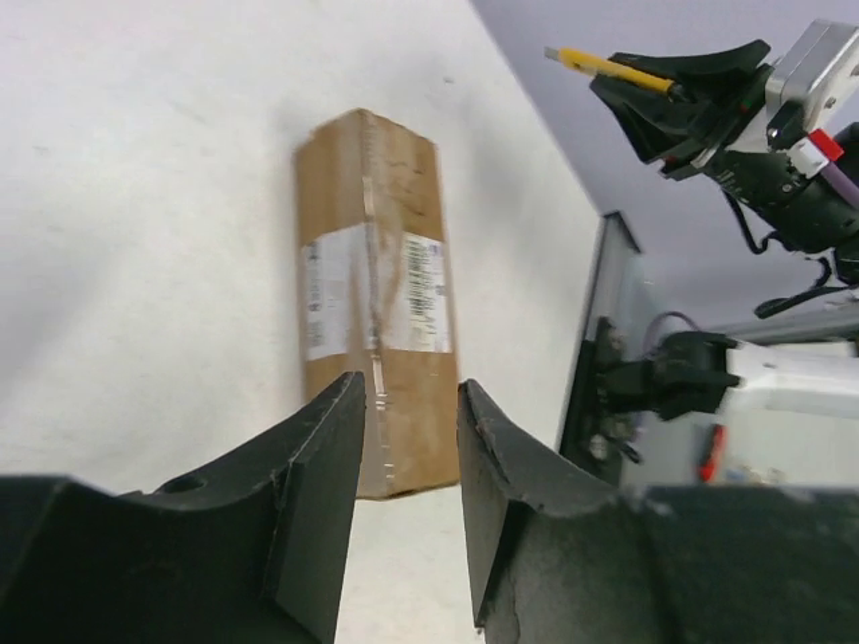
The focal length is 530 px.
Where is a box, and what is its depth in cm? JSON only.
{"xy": [377, 298], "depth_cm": 30.4}
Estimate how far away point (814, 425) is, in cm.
109.4
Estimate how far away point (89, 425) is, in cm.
24.7
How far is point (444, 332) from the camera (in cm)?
34.2
